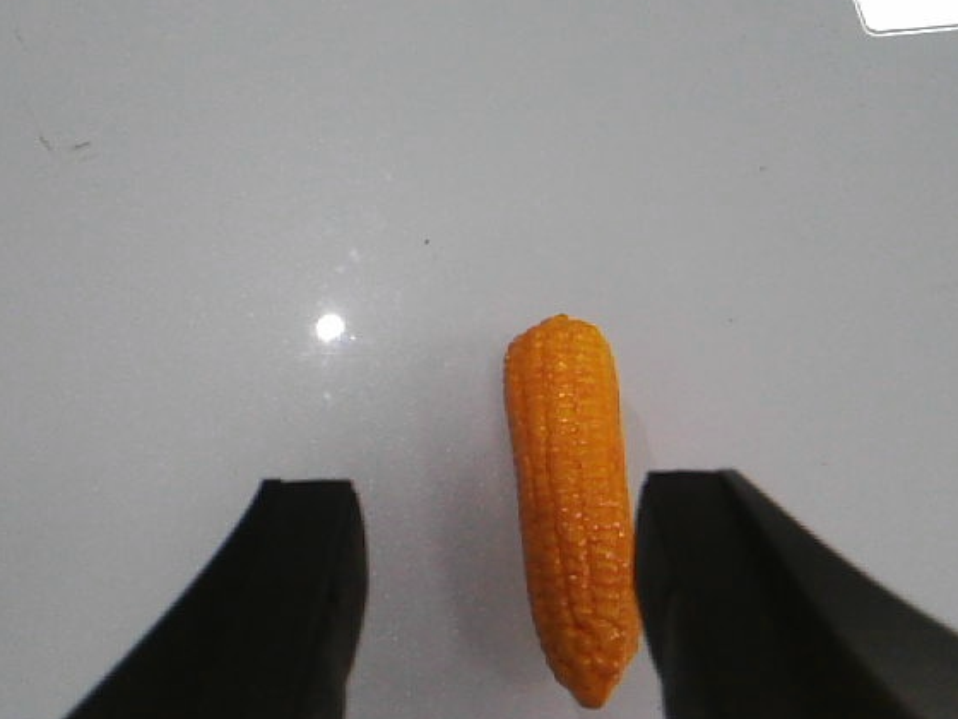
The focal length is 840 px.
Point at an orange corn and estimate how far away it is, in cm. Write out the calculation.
Pixel: (560, 367)
Opposite edges: (553, 318), (595, 706)
Size in pixels = sqrt((595 - 553)^2 + (706 - 318)^2) = 390 px
True size ≈ 13.4 cm
Distance from the camera = focal length * true size / size in pixels = 840 * 13.4 / 390 = 28.9 cm
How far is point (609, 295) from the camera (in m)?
0.374
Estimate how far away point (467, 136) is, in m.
0.428
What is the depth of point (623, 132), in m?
0.419
